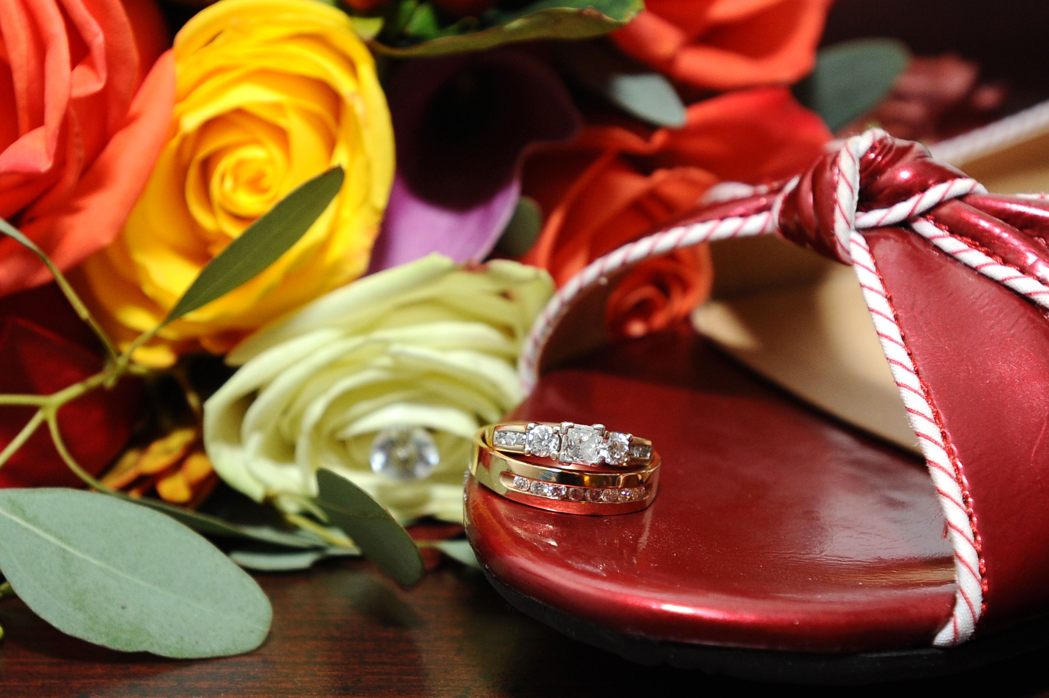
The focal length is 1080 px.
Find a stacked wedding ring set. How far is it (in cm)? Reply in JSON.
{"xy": [567, 466], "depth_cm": 11.9}
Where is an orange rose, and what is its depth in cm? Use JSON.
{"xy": [659, 192], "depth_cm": 18.1}
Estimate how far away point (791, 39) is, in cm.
18.4
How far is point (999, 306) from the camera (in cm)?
11.8
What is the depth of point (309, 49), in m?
0.141
